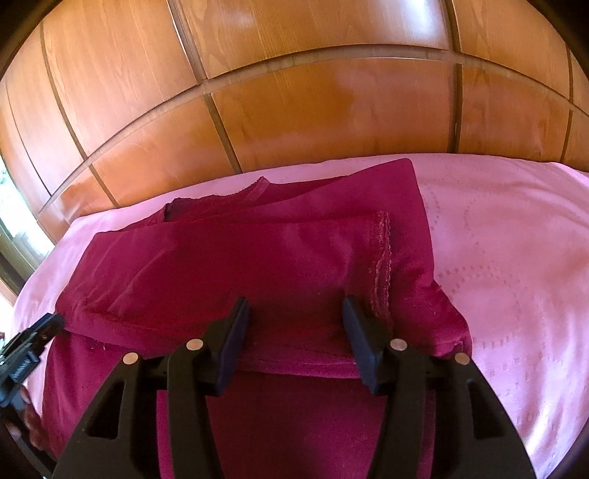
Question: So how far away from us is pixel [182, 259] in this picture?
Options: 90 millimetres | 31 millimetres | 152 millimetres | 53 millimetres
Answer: 152 millimetres

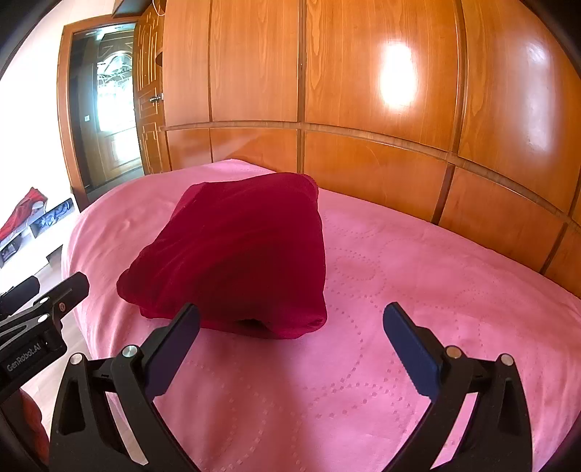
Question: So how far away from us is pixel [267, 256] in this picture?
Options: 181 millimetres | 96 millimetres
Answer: 181 millimetres

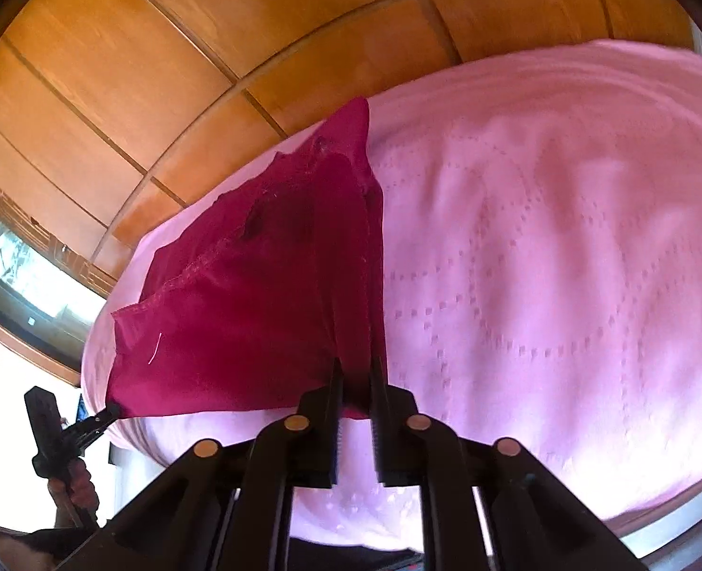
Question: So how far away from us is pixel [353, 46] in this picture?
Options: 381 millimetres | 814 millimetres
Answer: 381 millimetres

